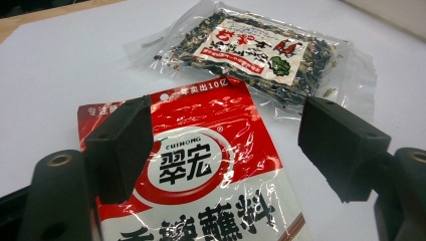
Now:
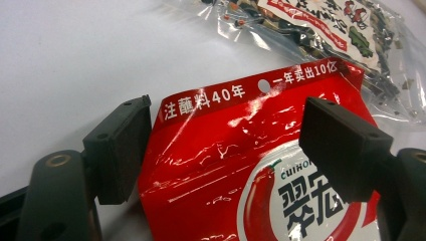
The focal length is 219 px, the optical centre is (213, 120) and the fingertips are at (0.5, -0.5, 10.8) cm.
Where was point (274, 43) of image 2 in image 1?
[199, 75]
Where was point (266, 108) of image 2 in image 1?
[163, 109]
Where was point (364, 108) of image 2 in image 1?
[250, 106]
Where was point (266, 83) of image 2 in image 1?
[166, 95]
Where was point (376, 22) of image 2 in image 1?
[311, 50]
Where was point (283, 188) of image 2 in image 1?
[165, 154]
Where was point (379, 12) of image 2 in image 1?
[321, 43]
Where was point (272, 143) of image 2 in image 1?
[164, 128]
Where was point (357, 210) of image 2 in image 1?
[222, 175]
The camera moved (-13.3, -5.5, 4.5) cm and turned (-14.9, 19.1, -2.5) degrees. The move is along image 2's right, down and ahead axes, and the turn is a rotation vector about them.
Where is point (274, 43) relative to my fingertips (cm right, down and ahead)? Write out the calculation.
In image 1: (199, 75)
Lens distortion: small
Without the rotation = (199, 75) rotated by (14.9, -19.1, 2.5) degrees = (119, 1)
Disparity in x = 119 - 274 = -155 px
Pixels from centre = 119 - 213 = -94 px
Depth = (focal length * move right - pixels from centre * move ahead) / disparity = (219 * (-13.3) - (-94) * 4.5) / (-155) = (-2912.7 - (-423)) / (-155) = -2489.7 / (-155) = 16.1 cm
Right of the camera = (x - centre x) * depth / focal length = (274 - 213) * 16.1 / 219 = 4.5 cm
Down from the camera = (y - centre y) * depth / focal length = (43 - 120) * 16.1 / 219 = -5.7 cm
From the fingertips = (right, down, depth) - fingertips = (4.5, -5.7, 16.1) - (0.5, -0.5, 10.8) = (4.0, -5.2, 5.3) cm
Between the fingers? no
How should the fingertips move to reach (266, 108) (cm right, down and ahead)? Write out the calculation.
In image 1: (163, 109)
Lens distortion: small
Without the rotation = (163, 109) rotated by (14.9, -19.1, 2.5) degrees = (72, 38)
Disparity in x = 72 - 266 = -194 px
Pixels from centre = 72 - 213 = -141 px
Depth = (focal length * move right - pixels from centre * move ahead) / disparity = (219 * (-13.3) - (-141) * 4.5) / (-194) = (-2912.7 - (-634.5)) / (-194) = -2278.2 / (-194) = 11.7 cm
Right of the camera = (x - centre x) * depth / focal length = (266 - 213) * 11.7 / 219 = 2.8 cm
Down from the camera = (y - centre y) * depth / focal length = (108 - 120) * 11.7 / 219 = -0.6 cm
From the fingertips = (right, down, depth) - fingertips = (2.8, -0.6, 11.7) - (0.5, -0.5, 10.8) = (2.3, -0.1, 0.9) cm
Between the fingers? maybe
